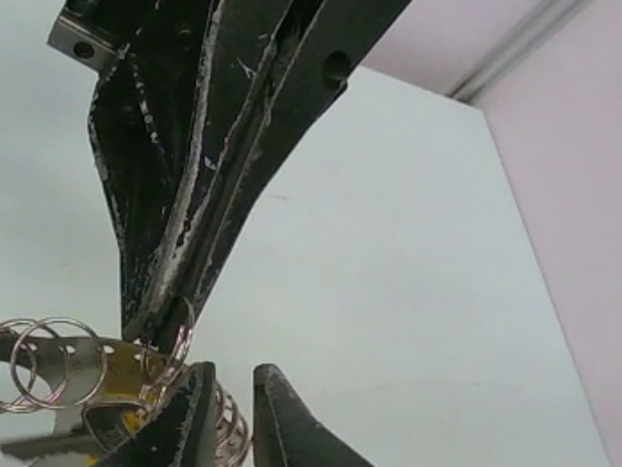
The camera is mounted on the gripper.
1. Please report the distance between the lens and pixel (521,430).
0.711 m
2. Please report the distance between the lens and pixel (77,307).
0.507 m
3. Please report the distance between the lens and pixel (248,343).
0.579 m
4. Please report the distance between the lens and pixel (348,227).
0.729 m
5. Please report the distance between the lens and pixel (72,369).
0.170 m
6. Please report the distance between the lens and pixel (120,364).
0.169 m
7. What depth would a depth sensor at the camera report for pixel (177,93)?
0.185 m
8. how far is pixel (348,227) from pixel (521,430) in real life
0.270 m
